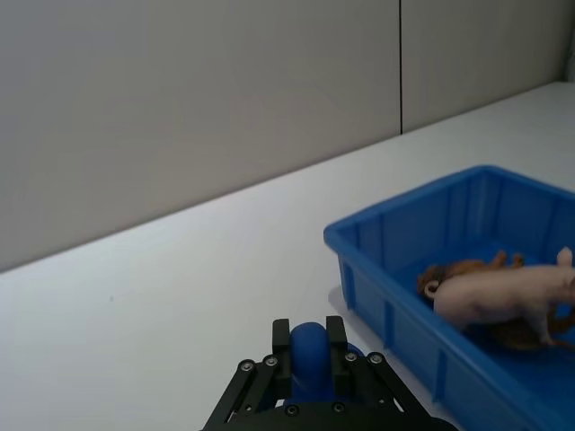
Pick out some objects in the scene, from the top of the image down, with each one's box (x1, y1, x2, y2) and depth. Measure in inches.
1. blue plastic bin: [324, 166, 575, 431]; 11.4 in
2. pink toy pig: [426, 248, 575, 345]; 7.8 in
3. brown toy animal: [417, 251, 575, 350]; 8.6 in

